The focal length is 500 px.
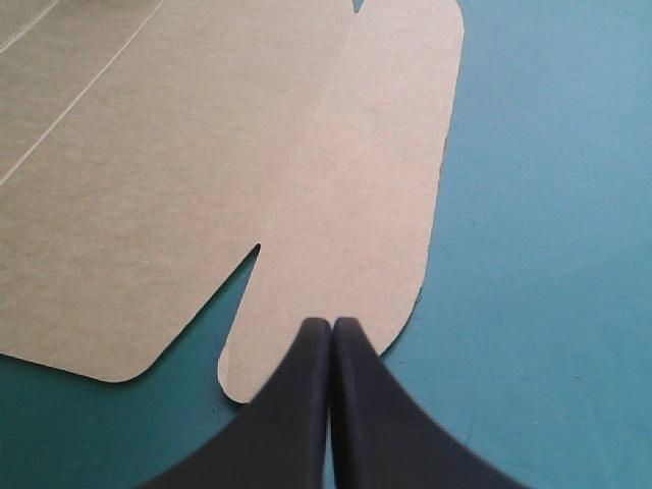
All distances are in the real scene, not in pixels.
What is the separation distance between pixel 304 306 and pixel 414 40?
27.3cm

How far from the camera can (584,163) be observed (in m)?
0.36

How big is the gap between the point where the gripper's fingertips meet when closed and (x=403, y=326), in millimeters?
162

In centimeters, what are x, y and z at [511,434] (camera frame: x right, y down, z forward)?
(9.0, 10.3, 24.4)

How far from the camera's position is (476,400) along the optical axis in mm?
253

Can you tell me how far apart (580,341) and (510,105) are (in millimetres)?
196

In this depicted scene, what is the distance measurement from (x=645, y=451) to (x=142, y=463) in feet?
0.77

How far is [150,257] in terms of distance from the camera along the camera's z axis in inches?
11.71

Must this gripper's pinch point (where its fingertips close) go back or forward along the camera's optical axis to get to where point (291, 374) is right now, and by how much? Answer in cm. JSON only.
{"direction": "back", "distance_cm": 3.2}

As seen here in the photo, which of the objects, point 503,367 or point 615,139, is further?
point 615,139

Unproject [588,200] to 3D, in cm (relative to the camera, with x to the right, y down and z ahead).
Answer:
(17.5, -1.4, 33.7)

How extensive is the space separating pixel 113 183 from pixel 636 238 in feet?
1.10

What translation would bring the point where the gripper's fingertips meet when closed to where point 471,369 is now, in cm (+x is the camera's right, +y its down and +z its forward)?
(7.5, 4.5, 14.1)

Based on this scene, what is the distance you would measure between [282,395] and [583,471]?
0.706ft

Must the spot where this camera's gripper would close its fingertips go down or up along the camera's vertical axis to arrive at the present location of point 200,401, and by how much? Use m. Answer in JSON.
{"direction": "down", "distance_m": 0.057}

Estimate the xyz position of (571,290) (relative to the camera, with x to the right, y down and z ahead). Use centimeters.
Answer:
(14.2, 4.1, 29.4)

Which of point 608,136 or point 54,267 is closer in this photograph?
point 54,267

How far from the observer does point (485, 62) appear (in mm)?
427

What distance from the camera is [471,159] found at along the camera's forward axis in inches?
14.07

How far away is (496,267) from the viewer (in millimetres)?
302

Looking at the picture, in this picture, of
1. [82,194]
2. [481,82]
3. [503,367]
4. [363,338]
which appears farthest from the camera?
[481,82]

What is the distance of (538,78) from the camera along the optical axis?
0.41 metres

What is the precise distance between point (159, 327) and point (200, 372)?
0.03 metres

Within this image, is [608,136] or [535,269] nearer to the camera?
[535,269]

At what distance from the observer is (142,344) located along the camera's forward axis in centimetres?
26.4

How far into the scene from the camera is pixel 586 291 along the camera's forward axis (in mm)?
293

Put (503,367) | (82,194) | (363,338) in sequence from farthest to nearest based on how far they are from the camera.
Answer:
(82,194), (503,367), (363,338)
